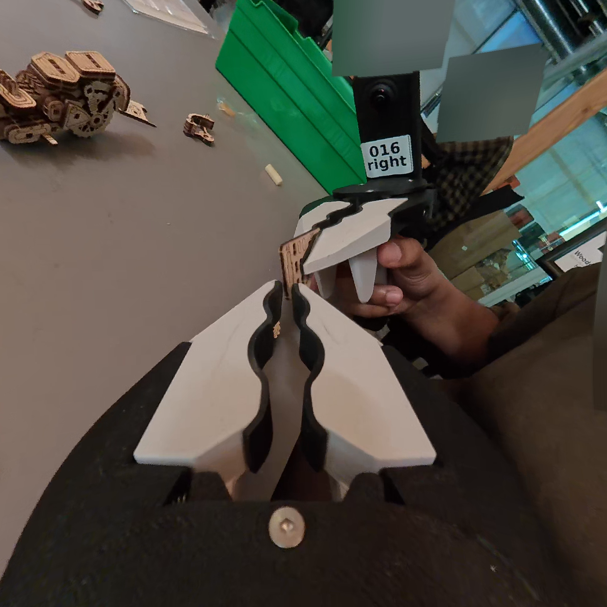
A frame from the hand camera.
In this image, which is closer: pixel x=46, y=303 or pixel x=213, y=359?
pixel x=213, y=359

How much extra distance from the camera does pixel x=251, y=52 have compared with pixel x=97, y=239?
262 millimeters

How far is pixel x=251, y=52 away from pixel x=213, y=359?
501 millimeters

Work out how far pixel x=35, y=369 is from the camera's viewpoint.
121 millimeters

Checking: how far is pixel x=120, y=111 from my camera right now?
253 millimeters

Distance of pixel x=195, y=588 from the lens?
41 millimeters

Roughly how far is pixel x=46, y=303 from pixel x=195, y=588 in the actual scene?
147 millimeters

